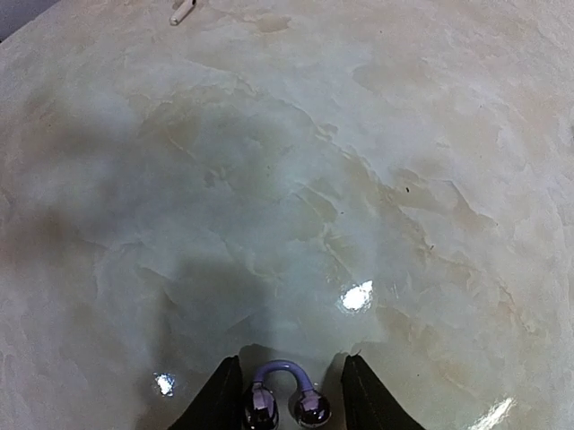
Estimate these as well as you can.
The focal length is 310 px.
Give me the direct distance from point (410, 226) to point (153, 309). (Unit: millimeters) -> Roughly 102 millimeters.
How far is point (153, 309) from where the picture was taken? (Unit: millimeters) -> Roughly 103 millimeters.
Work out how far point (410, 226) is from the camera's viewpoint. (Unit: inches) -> Roughly 4.4 inches.
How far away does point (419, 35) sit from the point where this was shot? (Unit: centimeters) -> Roughly 14.7 centimeters.
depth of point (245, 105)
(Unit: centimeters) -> Roughly 13.0 centimeters.
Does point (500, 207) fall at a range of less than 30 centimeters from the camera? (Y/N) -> Y.
